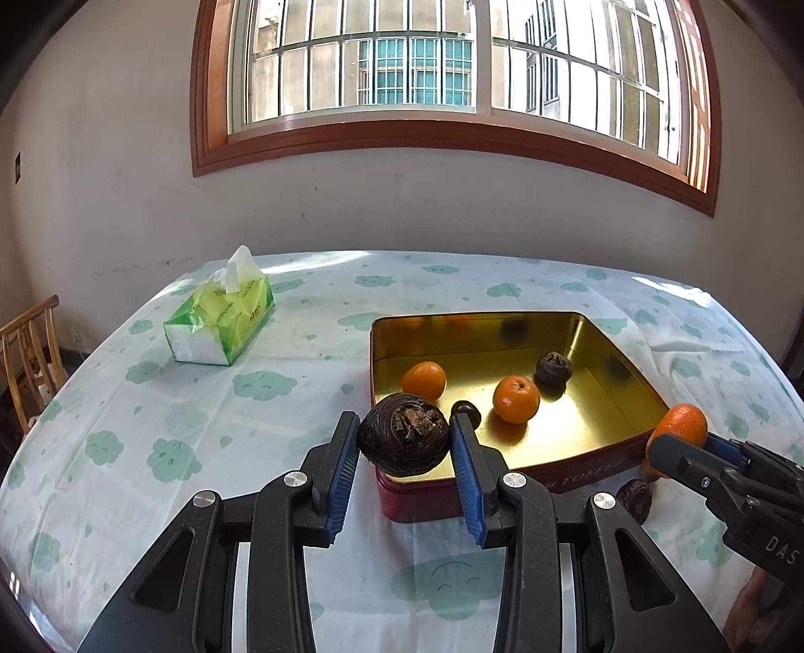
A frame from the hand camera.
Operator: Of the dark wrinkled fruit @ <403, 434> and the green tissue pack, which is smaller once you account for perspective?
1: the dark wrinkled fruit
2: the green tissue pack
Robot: 1: the dark wrinkled fruit
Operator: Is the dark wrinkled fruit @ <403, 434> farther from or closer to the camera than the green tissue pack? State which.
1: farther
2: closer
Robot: 2: closer
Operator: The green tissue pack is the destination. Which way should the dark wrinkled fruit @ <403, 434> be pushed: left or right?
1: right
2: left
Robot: 2: left
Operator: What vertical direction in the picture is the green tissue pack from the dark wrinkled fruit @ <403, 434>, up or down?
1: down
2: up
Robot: 2: up
